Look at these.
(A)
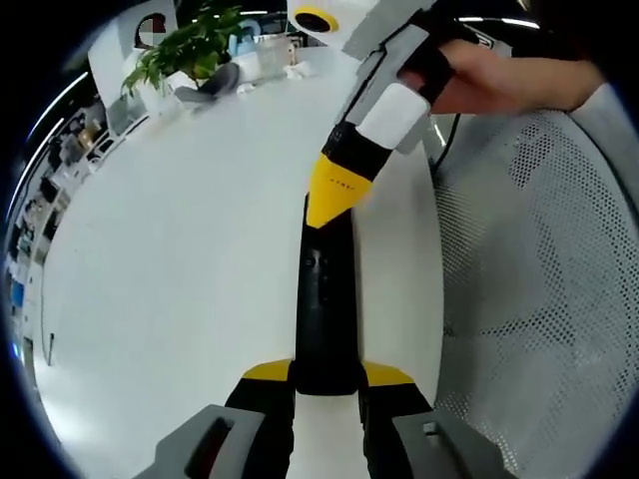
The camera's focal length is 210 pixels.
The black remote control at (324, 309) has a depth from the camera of 11 cm.
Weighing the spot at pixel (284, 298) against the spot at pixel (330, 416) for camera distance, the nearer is the spot at pixel (330, 416).
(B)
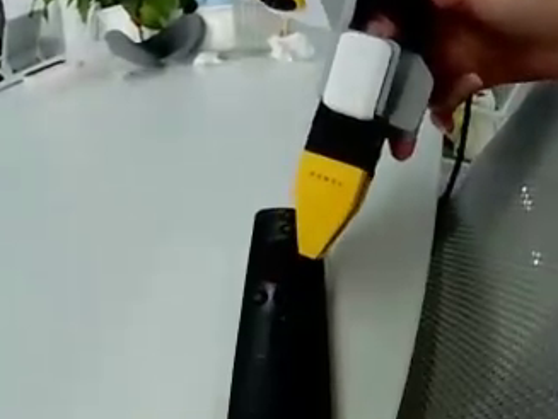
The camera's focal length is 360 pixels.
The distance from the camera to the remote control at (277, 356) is 13 cm.
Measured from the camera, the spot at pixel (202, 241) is 21 cm away.
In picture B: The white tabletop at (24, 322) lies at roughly 15 cm from the camera.
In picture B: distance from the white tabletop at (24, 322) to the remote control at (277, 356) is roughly 14 cm
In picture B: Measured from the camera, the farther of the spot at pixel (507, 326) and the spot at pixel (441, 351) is the spot at pixel (441, 351).
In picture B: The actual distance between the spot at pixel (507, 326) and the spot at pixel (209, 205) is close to 19 cm.
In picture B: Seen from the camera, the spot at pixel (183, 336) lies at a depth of 15 cm.
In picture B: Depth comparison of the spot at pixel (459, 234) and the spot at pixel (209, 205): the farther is the spot at pixel (209, 205).
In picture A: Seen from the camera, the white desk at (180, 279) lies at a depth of 15 cm.
